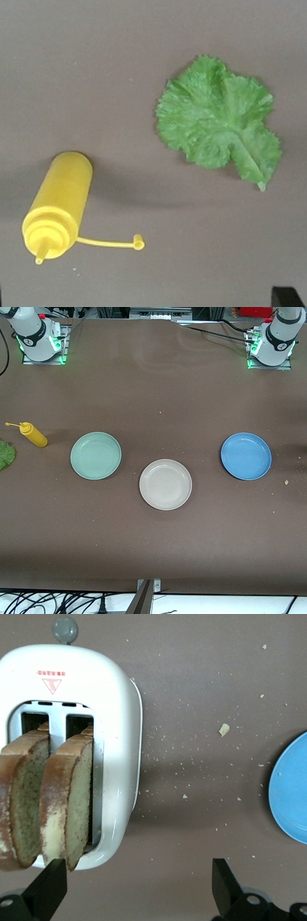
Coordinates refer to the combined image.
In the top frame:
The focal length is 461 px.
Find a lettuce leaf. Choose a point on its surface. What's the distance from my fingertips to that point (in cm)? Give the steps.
Where the fingertips would meet: pixel (141, 297), depth ≈ 16.4 cm
Lettuce leaf: pixel (216, 122), depth ≈ 49.7 cm
Ahead = object depth - fingertip depth = 49.7 - 16.4 = 33.3 cm
Right of the fingertips ≈ 5.9 cm
Down from the fingertips ≈ -6.8 cm
Distance = √(ahead² + right² + down²) = √(33.3² + 5.9² + (-6.8)²) = 34.5 cm
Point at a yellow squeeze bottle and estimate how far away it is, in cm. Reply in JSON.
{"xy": [59, 205], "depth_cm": 39.7}
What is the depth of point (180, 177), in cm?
53.3
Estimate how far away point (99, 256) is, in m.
0.566
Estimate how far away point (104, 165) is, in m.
0.525
